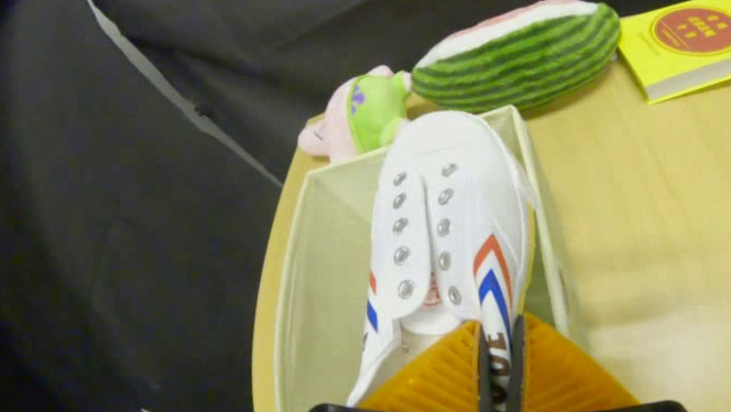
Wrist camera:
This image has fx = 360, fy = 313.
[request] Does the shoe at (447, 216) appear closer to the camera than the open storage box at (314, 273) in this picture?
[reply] yes
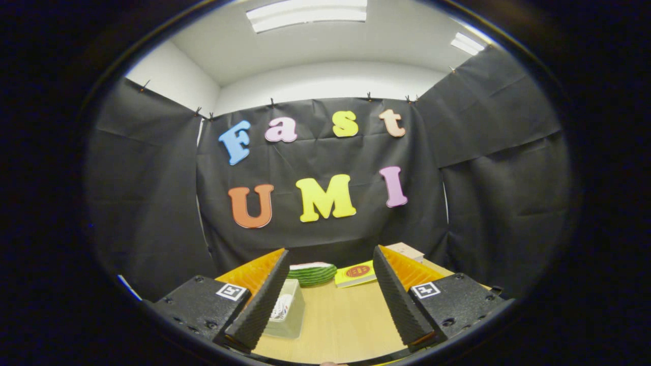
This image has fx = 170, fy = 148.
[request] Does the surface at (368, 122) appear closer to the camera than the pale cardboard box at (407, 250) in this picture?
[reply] no
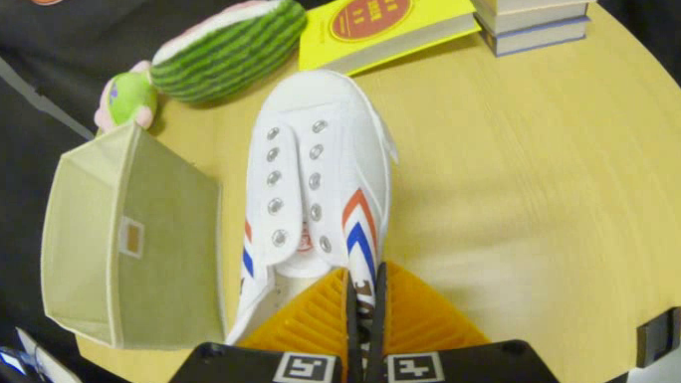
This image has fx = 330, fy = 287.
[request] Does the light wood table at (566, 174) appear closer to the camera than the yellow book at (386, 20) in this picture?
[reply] yes
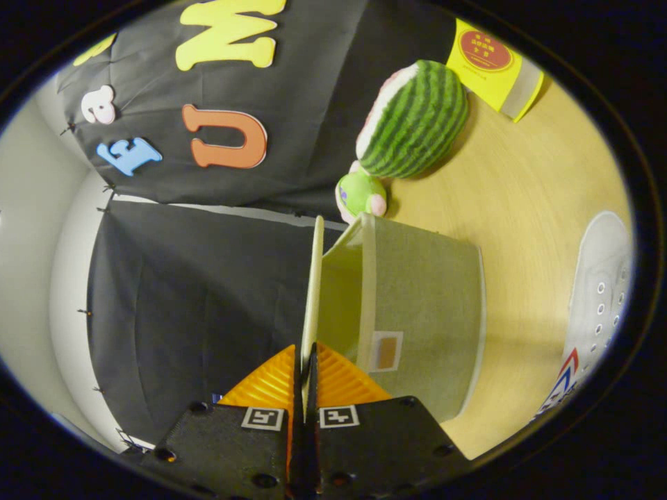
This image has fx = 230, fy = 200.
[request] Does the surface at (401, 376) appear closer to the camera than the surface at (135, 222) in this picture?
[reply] yes
